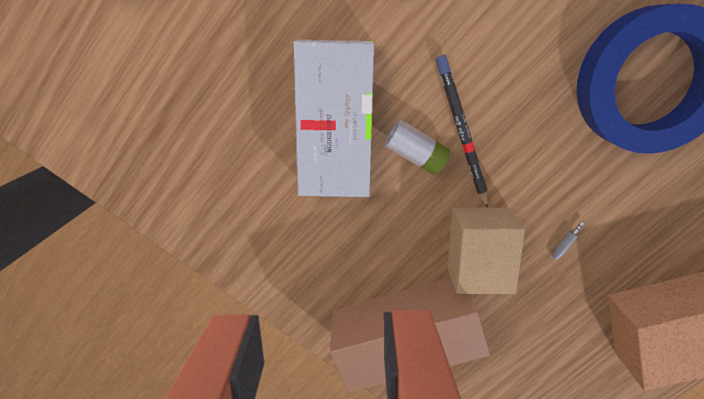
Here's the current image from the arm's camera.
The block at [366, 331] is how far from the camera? Somewhere near 41.9 centimeters.
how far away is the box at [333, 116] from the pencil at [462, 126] Approximately 11.0 centimeters.
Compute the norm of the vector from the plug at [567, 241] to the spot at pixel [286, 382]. Estimated: 138.5 centimeters.
